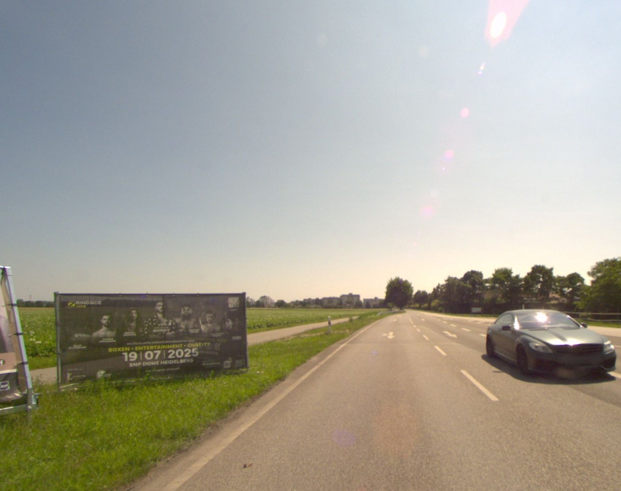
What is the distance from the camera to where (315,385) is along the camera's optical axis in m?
8.19

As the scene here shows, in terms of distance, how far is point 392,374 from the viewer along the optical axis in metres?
9.02

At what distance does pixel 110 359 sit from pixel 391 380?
5.74m

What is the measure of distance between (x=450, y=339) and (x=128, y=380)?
14007 millimetres

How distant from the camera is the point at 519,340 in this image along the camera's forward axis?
833 centimetres

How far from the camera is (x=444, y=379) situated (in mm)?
7982

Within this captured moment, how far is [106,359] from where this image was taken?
840 centimetres

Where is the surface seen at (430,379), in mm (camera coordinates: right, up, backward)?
(2743, -3018, -8128)

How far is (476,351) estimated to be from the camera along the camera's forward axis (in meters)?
12.4

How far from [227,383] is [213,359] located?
2.18ft

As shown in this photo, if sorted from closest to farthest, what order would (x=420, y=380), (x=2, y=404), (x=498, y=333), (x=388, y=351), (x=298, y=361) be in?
1. (x=2, y=404)
2. (x=420, y=380)
3. (x=498, y=333)
4. (x=298, y=361)
5. (x=388, y=351)

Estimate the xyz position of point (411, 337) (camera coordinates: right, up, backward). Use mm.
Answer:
(5469, -4787, -19521)

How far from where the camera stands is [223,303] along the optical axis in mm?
9133

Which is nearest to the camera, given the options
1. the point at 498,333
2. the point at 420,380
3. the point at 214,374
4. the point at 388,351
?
the point at 420,380

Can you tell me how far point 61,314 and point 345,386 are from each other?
5.58m

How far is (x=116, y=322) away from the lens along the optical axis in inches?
336

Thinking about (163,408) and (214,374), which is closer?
(163,408)

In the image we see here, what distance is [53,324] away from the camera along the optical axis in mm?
8286

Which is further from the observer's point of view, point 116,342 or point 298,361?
point 298,361

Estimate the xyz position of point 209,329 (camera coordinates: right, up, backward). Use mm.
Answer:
(-2114, -1887, -8932)

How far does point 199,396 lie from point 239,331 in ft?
6.52

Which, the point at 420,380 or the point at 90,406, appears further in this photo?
the point at 420,380

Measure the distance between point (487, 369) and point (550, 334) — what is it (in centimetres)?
177
